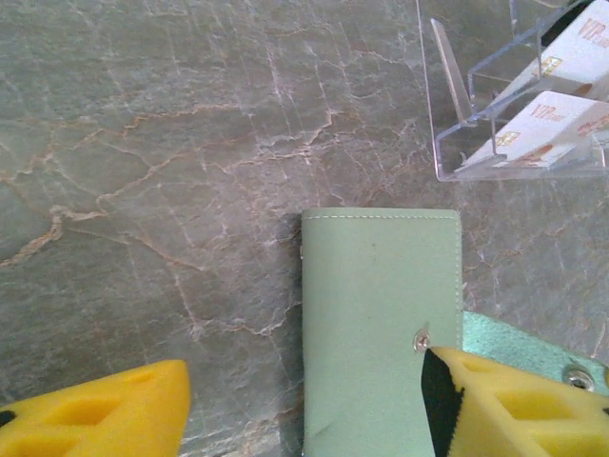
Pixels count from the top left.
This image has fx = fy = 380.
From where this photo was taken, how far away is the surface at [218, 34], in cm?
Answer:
13.4 cm
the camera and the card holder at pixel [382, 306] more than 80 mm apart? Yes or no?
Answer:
Yes
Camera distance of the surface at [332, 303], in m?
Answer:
0.131 m
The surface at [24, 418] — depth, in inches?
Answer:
2.5 in
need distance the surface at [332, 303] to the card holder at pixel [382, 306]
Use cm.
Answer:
2.0 cm
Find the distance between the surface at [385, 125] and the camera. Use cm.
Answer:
17.4 cm
